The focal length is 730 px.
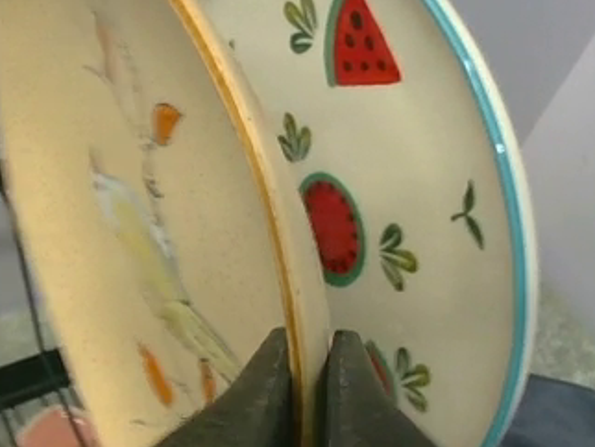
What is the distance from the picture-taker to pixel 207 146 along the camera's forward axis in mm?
165

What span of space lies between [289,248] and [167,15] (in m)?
0.069

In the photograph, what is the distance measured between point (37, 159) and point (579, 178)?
0.547 meters

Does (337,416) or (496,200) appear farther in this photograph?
(496,200)

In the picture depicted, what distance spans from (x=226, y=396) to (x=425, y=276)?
0.411ft

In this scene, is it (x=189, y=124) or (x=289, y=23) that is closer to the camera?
(x=189, y=124)

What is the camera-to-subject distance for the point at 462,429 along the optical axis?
20.9 centimetres

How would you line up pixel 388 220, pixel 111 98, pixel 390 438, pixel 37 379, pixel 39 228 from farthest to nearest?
pixel 37 379
pixel 39 228
pixel 388 220
pixel 111 98
pixel 390 438

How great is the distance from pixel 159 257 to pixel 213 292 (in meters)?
0.030

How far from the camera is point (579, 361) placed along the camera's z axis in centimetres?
63.7

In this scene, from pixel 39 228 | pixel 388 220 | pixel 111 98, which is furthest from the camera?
pixel 39 228

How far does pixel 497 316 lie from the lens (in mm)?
186

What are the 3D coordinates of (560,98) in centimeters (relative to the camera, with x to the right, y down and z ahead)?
(24.5, -11.6, 66.7)

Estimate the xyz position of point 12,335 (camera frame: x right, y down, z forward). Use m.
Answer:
(-0.202, 0.080, 0.523)

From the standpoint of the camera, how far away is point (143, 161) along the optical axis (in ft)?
0.648

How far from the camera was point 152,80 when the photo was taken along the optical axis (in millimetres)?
179

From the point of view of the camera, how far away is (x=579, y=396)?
59.2cm

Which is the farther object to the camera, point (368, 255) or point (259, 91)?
point (259, 91)

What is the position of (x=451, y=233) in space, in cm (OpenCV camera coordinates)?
(4.3, 0.3, 20.0)

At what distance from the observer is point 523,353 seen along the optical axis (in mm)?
176

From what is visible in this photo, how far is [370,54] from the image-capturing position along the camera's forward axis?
0.703 ft

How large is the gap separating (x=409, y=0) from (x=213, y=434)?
13.2 centimetres

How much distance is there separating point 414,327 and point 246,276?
0.083 metres
